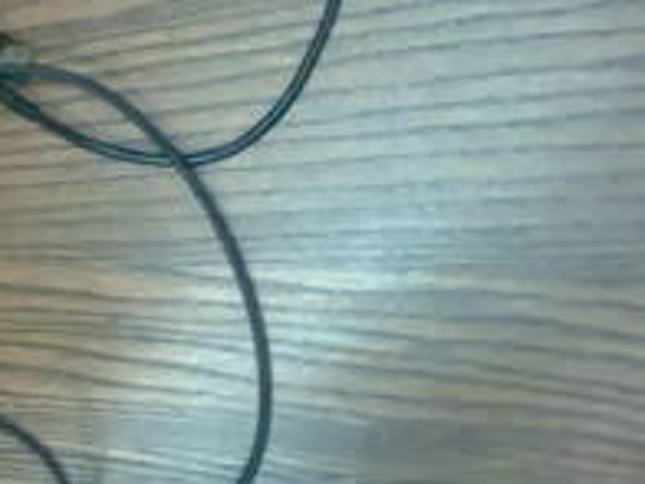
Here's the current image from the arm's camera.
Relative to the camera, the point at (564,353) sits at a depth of forty centimetres.
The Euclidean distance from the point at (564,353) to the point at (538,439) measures three centimetres.
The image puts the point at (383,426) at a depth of forty centimetres.
